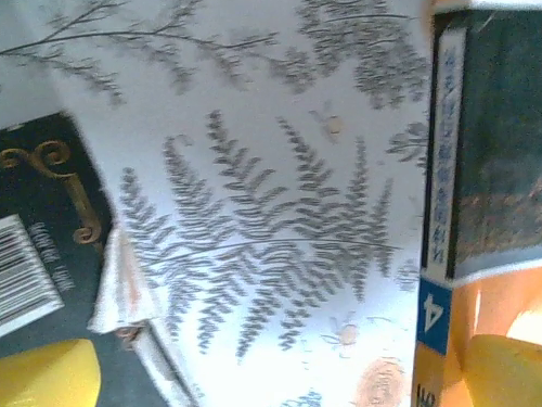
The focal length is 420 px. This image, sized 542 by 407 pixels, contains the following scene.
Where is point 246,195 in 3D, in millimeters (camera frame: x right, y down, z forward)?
(-10, -3, 166)

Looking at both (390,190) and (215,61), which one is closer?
(215,61)

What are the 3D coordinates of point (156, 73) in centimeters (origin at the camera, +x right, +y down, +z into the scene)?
(-3.9, -4.4, 14.3)

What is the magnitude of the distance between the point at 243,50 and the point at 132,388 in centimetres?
12.9

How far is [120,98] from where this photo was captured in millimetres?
138

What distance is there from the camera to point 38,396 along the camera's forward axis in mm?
73

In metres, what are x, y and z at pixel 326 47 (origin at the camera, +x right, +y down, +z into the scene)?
(0.024, -0.066, 0.177)

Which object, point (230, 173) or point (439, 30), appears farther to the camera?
point (230, 173)

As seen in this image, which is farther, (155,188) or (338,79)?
(338,79)

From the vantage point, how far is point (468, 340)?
9.2cm

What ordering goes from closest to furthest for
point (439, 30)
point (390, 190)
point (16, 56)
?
point (439, 30)
point (16, 56)
point (390, 190)

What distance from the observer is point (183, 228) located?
154 mm

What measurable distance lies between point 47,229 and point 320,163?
0.354 ft

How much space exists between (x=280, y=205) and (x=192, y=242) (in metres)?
0.040

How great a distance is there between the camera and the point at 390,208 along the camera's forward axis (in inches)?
8.17

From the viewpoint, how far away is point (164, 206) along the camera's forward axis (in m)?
0.150

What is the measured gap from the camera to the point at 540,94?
0.083 m

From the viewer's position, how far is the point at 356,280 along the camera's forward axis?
0.201 meters

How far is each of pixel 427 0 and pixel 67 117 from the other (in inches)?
6.88

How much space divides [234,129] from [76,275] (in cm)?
7.5

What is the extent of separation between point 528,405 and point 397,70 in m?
0.162

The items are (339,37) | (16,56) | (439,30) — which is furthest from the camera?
(339,37)

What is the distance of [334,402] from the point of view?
0.668 ft
